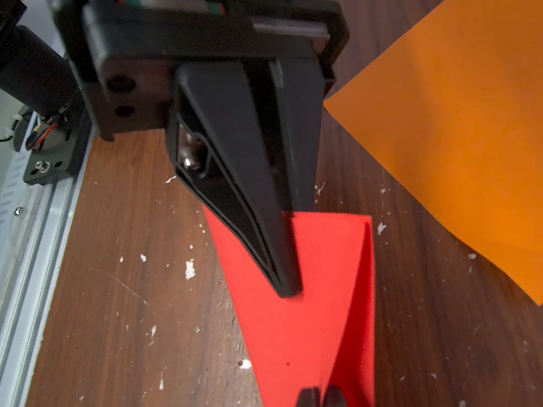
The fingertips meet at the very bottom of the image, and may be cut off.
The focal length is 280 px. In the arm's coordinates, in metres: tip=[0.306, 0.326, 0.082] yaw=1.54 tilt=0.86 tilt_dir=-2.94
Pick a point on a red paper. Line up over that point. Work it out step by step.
Red paper: pixel (308, 335)
Spot straight below the gripper: (339, 387)
Error right in the picture ≈ -0.002 m
Error up in the picture ≈ 0.022 m
Picture right, in the arm's axes = (cos(yaw), sin(yaw)) = (cos(1.54), sin(1.54)) = (0.031, 1.000)
Picture up, in the arm's axes = (-sin(yaw), cos(yaw)) = (-1.000, 0.031)
Move = error right * picture right + error up * picture up = -0.002 * (0.031, 1.000) + 0.022 * (-1.000, 0.031) = (-0.022, -0.001) m
New position = tip + move = (0.306, 0.326) + (-0.022, -0.001) = (0.284, 0.325) m
Distance to move = sqrt((-0.022)^2 + (-0.001)^2) = 0.022 m
Lined up to begin with (within 0.02 m)? 0.022 >= 0.02, so no
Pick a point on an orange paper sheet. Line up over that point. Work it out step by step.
Orange paper sheet: pixel (524, 108)
Spot straight below the gripper: (339, 387)
Error right in the picture ≈ 0.122 m
Error up in the picture ≈ 0.154 m
Picture right, in the arm's axes = (cos(yaw), sin(yaw)) = (cos(1.54), sin(1.54)) = (0.031, 1.000)
Picture up, in the arm's axes = (-sin(yaw), cos(yaw)) = (-1.000, 0.031)
Move = error right * picture right + error up * picture up = 0.122 * (0.031, 1.000) + 0.154 * (-1.000, 0.031) = (-0.150, 0.127) m
New position = tip + move = (0.306, 0.326) + (-0.150, 0.127) = (0.156, 0.453) m
Distance to move = sqrt((-0.150)^2 + 0.127^2) = 0.197 m
Lined up to begin with (within 0.02 m)? 0.197 >= 0.02, so no
